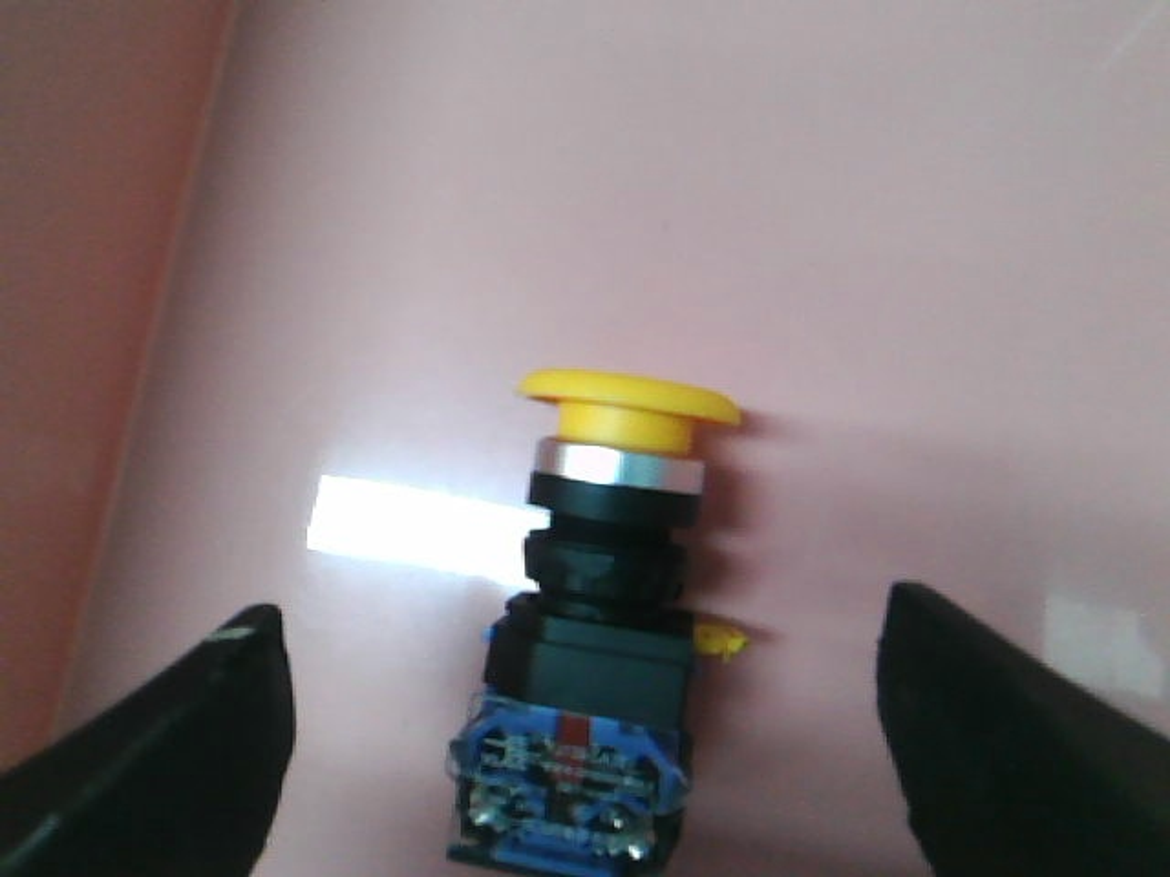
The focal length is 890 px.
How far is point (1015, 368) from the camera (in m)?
0.171
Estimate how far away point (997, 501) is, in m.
0.167
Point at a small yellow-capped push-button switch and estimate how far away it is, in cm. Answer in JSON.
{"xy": [631, 412], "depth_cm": 13.6}
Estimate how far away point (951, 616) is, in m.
0.104
